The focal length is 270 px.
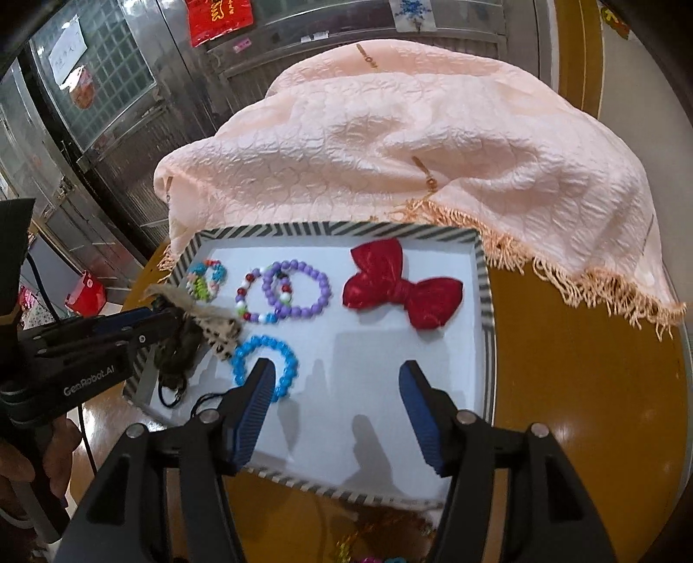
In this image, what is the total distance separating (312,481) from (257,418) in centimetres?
11.9

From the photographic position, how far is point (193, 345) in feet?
0.78

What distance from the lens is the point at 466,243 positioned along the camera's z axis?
22.9 cm

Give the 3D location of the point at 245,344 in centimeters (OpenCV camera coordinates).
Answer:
(-8.2, 4.5, 23.1)

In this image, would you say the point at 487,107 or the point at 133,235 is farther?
the point at 133,235

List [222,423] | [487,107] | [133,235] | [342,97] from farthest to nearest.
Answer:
[133,235]
[342,97]
[487,107]
[222,423]

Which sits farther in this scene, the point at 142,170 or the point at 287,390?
the point at 142,170

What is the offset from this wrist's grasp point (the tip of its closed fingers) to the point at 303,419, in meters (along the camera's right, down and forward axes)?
(-0.026, 0.061, 0.065)

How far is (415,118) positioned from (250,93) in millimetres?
446

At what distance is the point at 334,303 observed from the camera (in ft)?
0.80

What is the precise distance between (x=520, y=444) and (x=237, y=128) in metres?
0.40

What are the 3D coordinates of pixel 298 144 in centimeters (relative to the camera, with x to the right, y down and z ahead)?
(-4.1, -16.9, 26.0)

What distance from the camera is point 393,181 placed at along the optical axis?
281 millimetres

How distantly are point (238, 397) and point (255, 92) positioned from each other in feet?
2.16

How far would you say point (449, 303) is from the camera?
205 mm

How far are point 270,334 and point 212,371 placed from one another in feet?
0.24

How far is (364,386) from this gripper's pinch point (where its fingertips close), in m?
0.08

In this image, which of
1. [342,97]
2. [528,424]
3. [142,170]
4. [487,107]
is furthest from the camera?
[142,170]

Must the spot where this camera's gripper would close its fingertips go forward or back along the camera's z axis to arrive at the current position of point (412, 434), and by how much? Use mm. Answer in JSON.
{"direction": "forward", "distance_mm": 41}

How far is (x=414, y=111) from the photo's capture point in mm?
268

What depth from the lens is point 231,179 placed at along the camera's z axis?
32.3 centimetres

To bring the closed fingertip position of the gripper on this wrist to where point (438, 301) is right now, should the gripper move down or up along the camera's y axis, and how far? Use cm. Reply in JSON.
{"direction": "up", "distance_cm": 3.2}

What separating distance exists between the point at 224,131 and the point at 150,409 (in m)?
0.37

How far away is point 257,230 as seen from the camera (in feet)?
0.94

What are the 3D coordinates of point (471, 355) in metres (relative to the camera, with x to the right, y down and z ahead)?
(0.110, 0.048, 0.190)

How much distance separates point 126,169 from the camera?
0.71 m

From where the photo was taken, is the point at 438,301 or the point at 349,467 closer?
the point at 349,467
